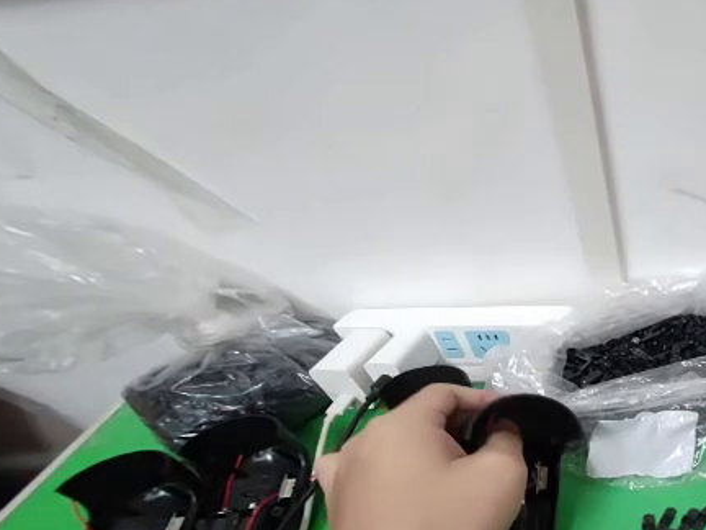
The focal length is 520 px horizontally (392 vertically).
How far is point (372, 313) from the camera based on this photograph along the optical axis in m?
0.457

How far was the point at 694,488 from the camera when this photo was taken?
0.229m

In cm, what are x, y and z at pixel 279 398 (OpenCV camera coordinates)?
(-5.3, 11.8, 40.7)

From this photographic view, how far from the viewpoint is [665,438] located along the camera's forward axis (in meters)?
0.254

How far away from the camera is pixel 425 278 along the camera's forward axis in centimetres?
42.2

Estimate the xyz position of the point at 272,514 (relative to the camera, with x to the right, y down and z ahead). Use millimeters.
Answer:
(-55, 189, 330)

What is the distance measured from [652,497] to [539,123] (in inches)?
11.29

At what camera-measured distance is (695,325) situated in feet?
1.087

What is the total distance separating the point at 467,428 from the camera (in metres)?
0.228

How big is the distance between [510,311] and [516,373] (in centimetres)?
11.3

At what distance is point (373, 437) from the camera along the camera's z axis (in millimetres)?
226

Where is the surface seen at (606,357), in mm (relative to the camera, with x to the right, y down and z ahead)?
(155, 74, 334)

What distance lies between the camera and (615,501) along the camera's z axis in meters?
0.247

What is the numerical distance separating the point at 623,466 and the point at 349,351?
0.734 ft

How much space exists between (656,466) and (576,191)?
22.8 cm

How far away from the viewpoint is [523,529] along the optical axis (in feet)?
0.758
